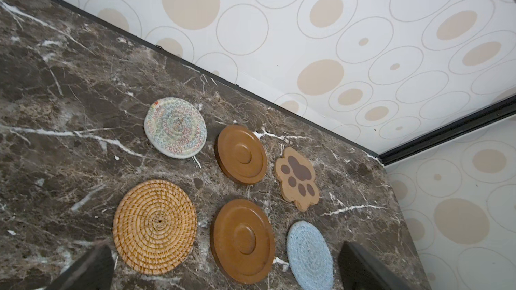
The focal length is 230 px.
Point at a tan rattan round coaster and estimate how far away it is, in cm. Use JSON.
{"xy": [154, 222], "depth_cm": 29.3}
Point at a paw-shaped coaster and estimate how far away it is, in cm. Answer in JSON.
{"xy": [293, 168], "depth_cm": 48.1}
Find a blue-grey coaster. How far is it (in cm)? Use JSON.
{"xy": [309, 255], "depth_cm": 39.6}
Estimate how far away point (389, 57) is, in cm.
49.9
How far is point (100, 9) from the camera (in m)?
0.42
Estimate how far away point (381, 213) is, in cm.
58.6
